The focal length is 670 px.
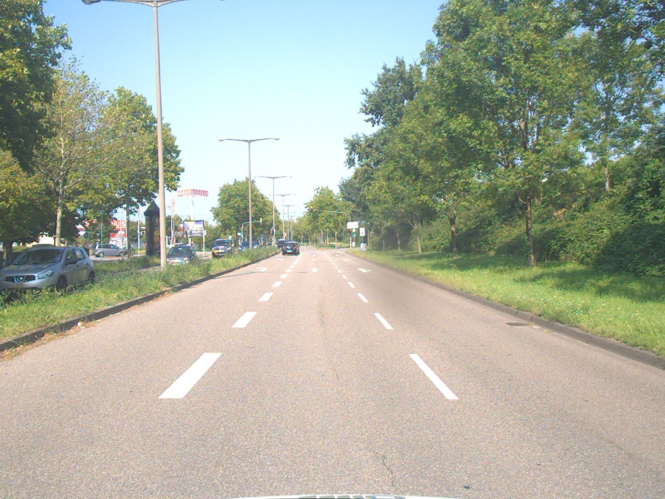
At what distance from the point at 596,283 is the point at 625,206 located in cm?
1237

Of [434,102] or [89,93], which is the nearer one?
[434,102]

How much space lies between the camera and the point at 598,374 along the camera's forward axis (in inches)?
334

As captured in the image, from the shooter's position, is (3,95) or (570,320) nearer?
(570,320)

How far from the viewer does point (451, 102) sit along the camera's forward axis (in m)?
29.7

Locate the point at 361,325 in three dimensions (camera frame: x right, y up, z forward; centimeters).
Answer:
(58, -147, 1365)

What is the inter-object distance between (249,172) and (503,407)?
5274 cm

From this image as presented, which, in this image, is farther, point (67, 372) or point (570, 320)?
point (570, 320)

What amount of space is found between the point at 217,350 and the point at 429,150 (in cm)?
2075

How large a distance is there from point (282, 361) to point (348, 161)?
71156 millimetres

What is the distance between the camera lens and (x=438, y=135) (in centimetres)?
2688

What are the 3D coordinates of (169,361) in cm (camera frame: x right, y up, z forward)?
(-219, -144, 900)

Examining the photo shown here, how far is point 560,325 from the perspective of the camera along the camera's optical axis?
12.7 metres

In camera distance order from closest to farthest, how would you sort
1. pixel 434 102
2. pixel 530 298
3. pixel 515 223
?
1. pixel 530 298
2. pixel 434 102
3. pixel 515 223

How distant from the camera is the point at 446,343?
11060mm

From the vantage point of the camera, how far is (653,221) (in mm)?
23702

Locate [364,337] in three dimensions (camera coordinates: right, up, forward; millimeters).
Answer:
(558, -1447, 11648)

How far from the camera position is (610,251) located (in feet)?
80.6

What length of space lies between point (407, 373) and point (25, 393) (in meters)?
4.44

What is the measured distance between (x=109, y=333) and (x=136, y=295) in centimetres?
550

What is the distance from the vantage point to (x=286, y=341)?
36.6 ft

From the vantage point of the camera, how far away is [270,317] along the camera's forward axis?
48.3 ft

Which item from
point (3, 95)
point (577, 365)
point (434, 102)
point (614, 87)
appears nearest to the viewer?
point (577, 365)
